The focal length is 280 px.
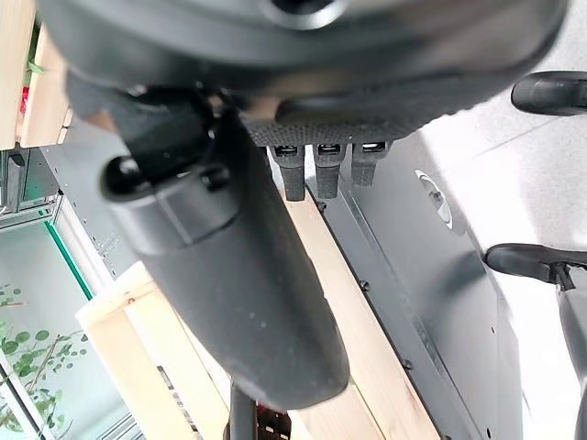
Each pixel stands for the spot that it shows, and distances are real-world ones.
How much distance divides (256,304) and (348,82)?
54 millimetres

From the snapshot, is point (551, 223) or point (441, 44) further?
point (551, 223)

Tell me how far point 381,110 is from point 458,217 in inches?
24.71

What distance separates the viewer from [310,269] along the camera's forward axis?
8.3 cm

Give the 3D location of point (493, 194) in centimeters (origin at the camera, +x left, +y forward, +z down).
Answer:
(-40.0, 54.7, -6.4)

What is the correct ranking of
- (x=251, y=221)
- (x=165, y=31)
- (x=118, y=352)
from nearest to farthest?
(x=165, y=31) → (x=251, y=221) → (x=118, y=352)

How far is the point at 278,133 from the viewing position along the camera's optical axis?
0.263 ft

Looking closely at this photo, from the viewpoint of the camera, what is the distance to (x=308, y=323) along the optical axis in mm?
80

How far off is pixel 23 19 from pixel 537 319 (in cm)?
94.8

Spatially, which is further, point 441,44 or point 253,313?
point 253,313

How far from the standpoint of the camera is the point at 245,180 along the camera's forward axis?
62mm

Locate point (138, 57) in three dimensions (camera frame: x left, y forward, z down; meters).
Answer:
(0.025, 0.046, -0.028)

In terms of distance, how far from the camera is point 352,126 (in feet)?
0.244

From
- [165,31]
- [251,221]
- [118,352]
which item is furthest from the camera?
[118,352]

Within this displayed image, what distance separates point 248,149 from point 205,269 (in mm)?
29

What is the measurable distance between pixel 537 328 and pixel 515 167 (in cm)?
34.7

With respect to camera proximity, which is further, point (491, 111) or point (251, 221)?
point (491, 111)

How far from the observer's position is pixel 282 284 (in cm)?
7.2

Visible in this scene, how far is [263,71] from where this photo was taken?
49 millimetres

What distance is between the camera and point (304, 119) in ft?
0.223

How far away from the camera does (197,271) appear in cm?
6.3

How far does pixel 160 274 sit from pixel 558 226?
2.252ft

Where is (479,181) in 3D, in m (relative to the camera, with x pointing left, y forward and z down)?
(-0.374, 0.553, -0.092)
